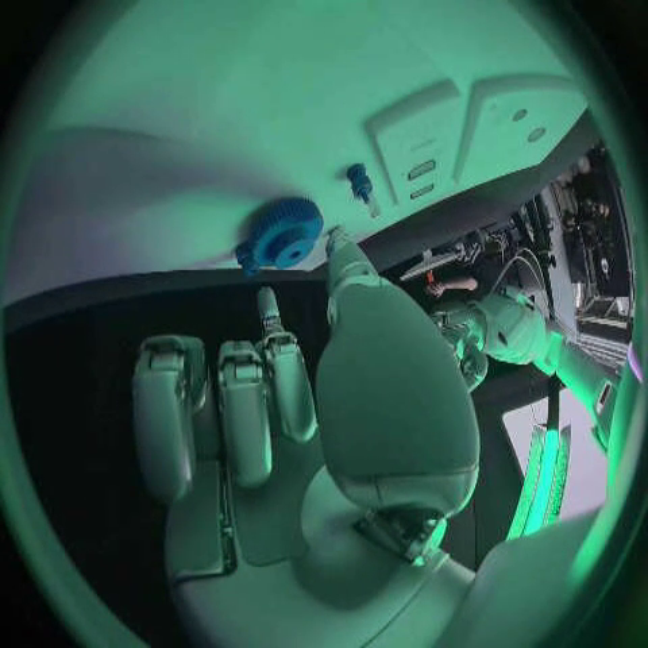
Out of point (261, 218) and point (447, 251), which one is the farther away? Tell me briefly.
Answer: Between point (447, 251) and point (261, 218), the one that lies farther from the camera is point (447, 251).
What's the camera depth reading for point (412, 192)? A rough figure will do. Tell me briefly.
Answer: Looking through the camera, point (412, 192) is about 5 inches away.
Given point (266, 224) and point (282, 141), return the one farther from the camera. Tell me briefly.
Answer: Checking point (266, 224) against point (282, 141), the farther from the camera turns out to be point (266, 224).
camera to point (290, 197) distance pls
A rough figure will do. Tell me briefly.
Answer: From the lens, point (290, 197) is about 4 inches away.
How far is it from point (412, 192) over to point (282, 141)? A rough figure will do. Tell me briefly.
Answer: The actual distance between point (412, 192) and point (282, 141) is close to 5 inches.
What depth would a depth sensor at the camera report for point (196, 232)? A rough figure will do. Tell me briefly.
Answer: The range from the camera to point (196, 232) is 4 inches.
